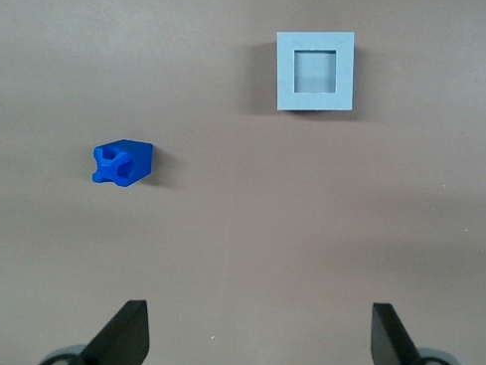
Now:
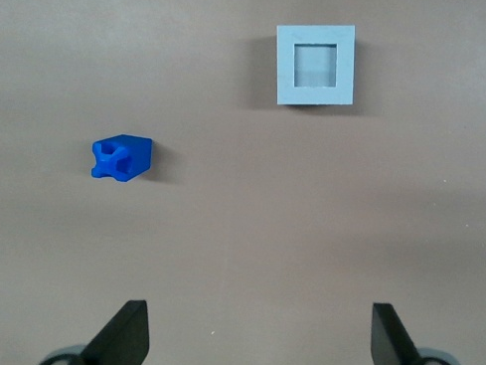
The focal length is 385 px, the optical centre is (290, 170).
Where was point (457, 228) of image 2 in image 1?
[456, 232]
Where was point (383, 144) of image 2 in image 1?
[382, 149]
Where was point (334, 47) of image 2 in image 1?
[333, 53]
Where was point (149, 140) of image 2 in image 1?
[150, 145]
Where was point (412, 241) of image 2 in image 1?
[412, 245]
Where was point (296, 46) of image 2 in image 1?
[296, 52]
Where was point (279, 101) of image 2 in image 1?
[279, 107]
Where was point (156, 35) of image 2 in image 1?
[157, 41]
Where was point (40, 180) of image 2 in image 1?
[41, 185]
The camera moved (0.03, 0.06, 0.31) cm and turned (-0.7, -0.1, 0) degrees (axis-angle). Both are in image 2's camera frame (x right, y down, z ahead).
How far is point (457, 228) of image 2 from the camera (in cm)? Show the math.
Same point in image 1: (456, 232)
Lens distortion: small
Without the rotation = (456, 232) rotated by (0.7, 0.1, 0) degrees = (456, 227)
Disparity in x = 456 - 457 = -1 px, too small to triangulate
Depth ≈ 57.7 cm
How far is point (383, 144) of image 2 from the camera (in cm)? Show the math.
Same point in image 1: (382, 149)
Lens distortion: small
Without the rotation = (382, 149) rotated by (0.7, 0.1, 0) degrees = (383, 144)
Disparity in x = 383 - 383 = 0 px, too small to triangulate
Depth ≈ 55.0 cm
